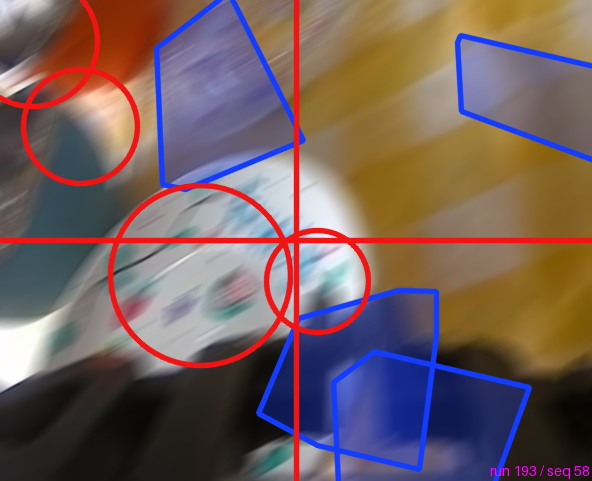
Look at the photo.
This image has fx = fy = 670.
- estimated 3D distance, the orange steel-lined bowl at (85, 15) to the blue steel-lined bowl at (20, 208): 13.2 centimeters
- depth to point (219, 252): 19.2 centimeters
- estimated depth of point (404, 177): 22.0 centimeters
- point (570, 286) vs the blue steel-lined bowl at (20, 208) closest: point (570, 286)
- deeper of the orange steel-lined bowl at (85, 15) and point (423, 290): the orange steel-lined bowl at (85, 15)
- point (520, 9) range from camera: 21.0 centimeters
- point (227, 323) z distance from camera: 18.2 centimeters
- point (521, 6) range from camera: 20.9 centimeters
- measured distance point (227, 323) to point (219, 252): 2.1 centimeters
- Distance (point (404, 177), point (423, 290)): 4.1 centimeters
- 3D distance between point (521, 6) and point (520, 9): 0.1 centimeters
